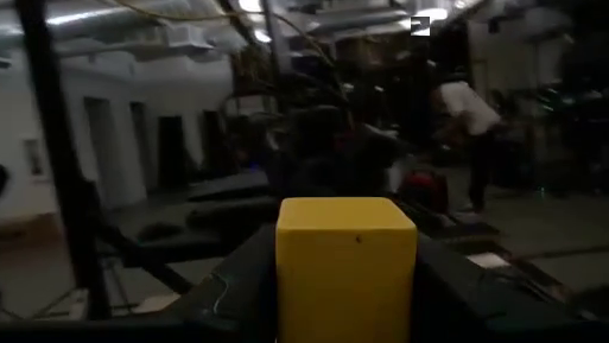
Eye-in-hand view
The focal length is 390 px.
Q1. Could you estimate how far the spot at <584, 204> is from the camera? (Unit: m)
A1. 3.76 metres from the camera.

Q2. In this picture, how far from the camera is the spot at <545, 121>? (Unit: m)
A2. Approximately 4.46 metres.

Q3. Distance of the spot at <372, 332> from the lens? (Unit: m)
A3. Roughly 0.08 metres from the viewpoint.

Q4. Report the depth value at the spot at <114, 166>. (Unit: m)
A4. Around 5.22 metres.

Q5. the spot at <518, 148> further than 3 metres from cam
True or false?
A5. True

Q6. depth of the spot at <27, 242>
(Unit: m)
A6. I'd say 4.40 metres.

